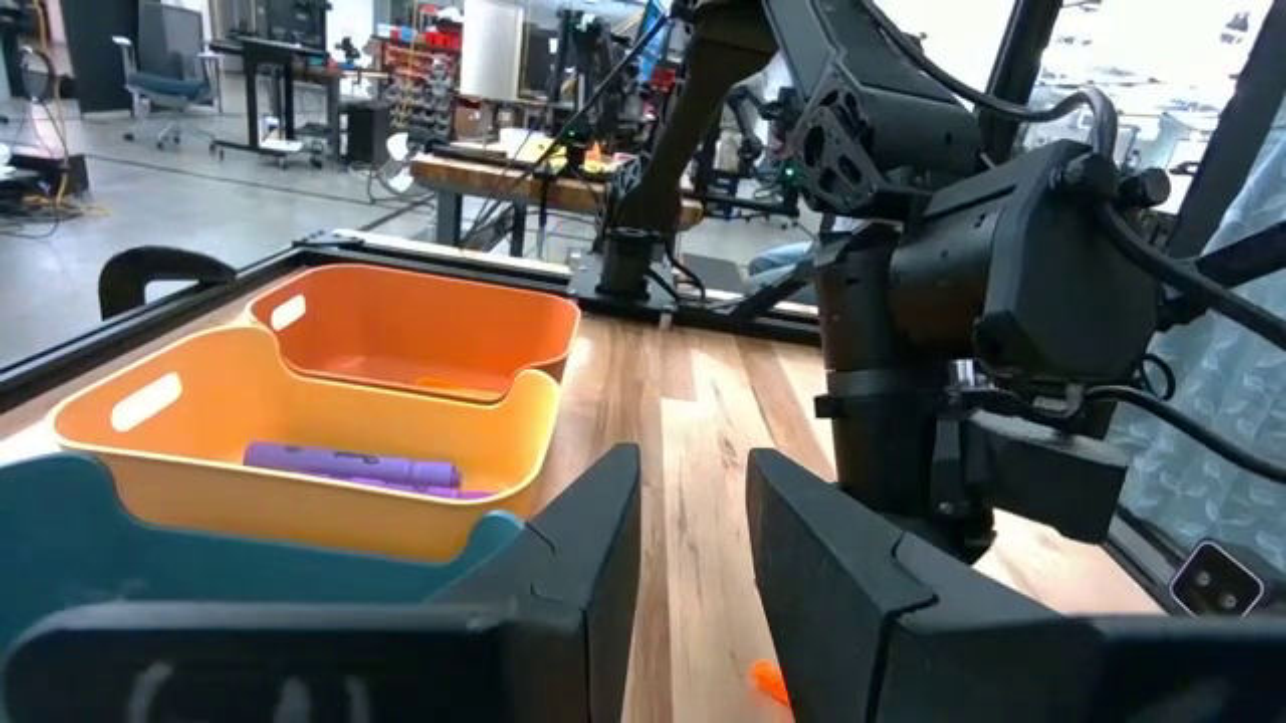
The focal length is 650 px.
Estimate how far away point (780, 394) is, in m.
0.637
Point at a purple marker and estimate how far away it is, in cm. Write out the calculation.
Position in the image: (404, 472)
Edge pixels: (246, 456), (459, 480)
Size in the image = sqrt((459 - 246)^2 + (480 - 456)^2) = 214 px
Real size: about 11.9 cm
Depth = focal length * real size / size in the image = 650 * 11.9 / 214 = 36.1 cm
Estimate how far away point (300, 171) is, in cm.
426.3
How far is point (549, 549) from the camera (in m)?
0.069
